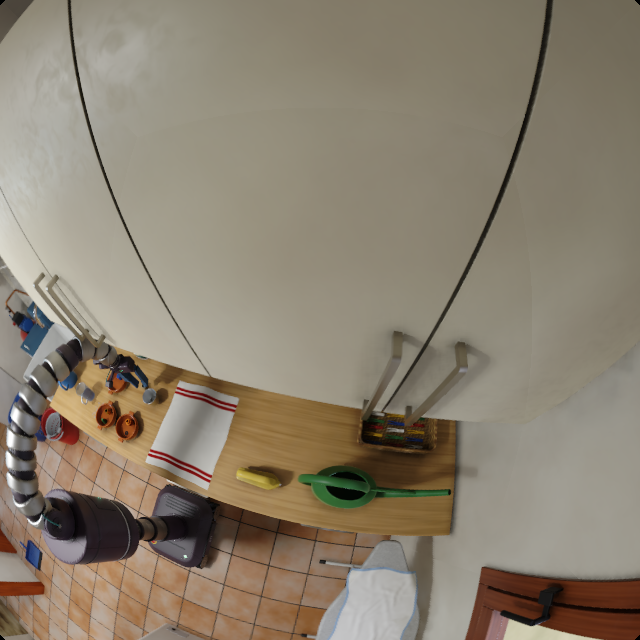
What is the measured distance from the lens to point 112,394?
100.6 cm

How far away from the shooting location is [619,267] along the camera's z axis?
0.146 metres

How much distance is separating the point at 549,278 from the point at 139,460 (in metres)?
1.321

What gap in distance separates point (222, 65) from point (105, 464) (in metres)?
2.579

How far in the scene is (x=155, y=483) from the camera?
4.903 ft

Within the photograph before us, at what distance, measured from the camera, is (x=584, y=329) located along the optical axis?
22.0cm

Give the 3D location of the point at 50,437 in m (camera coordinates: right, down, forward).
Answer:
(-2.257, 0.984, 1.294)

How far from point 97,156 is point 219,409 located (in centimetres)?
101.8

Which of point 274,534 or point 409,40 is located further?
point 274,534

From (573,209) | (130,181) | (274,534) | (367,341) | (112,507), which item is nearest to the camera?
(573,209)

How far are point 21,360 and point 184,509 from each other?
2538mm

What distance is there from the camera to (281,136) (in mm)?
155

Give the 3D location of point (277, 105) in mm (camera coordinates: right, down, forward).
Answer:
(-28, -141, 137)

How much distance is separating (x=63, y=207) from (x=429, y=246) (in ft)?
1.459

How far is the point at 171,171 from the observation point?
0.185m

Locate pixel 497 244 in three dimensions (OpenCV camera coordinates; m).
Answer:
(0.146, -0.062, 0.183)

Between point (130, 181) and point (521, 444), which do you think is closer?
point (130, 181)

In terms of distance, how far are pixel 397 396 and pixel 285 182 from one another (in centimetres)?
37.3

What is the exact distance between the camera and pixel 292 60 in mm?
111

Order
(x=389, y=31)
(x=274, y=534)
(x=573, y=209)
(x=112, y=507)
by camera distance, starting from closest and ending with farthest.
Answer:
1. (x=389, y=31)
2. (x=573, y=209)
3. (x=112, y=507)
4. (x=274, y=534)

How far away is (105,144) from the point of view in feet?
0.524

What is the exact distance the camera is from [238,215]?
8.46 inches

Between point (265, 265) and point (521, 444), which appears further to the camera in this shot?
point (521, 444)
